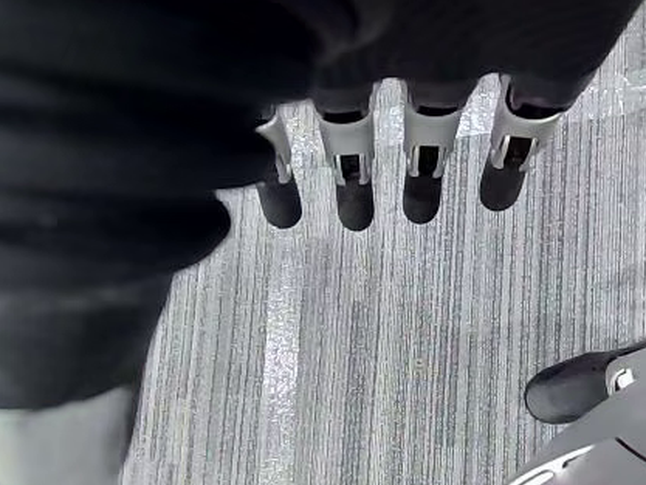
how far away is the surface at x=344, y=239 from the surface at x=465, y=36 573 mm.
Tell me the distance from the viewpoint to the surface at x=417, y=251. 608 mm.
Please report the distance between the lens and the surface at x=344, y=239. 650 mm.
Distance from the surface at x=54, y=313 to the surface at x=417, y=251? 569 mm.
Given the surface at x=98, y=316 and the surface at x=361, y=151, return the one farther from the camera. The surface at x=361, y=151.
